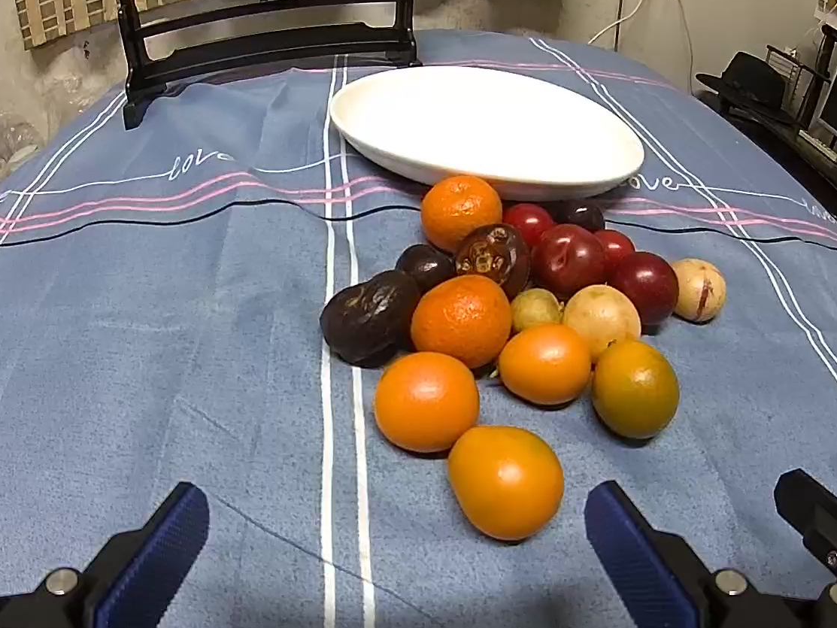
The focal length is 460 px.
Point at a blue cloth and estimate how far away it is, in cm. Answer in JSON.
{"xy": [42, 392], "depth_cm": 18.9}
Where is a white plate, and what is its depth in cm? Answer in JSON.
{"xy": [426, 124], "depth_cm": 36.5}
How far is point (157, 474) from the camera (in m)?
0.165
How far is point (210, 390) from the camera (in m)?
0.193
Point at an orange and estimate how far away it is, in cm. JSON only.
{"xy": [506, 477], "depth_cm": 13.8}
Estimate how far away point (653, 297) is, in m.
0.201
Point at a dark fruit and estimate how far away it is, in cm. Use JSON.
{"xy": [368, 318], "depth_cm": 18.8}
